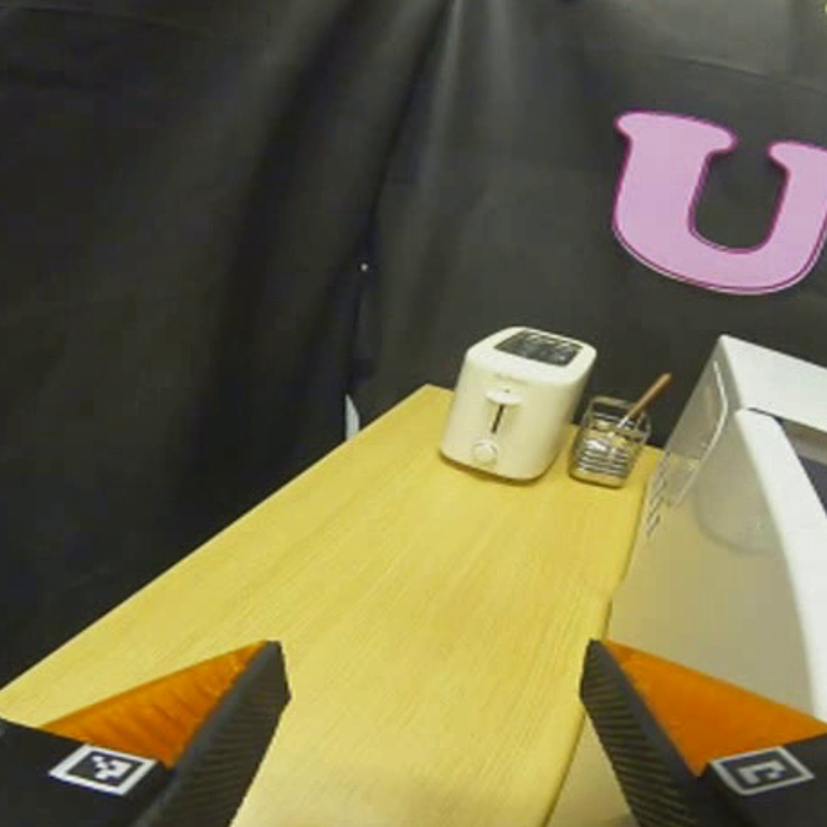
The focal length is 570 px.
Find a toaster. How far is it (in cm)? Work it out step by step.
Pixel: (523, 373)
Opposite edges: (458, 382), (572, 420)
Span in the image = √((572 - 458)² + (420 - 382)²) = 120 px
True span ≈ 13.6 cm
Distance from the camera = focal length · true span / span in the image = 570 · 13.6 / 120 = 64.6 cm
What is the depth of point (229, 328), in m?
0.638
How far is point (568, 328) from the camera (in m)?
0.766
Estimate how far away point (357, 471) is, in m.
0.637
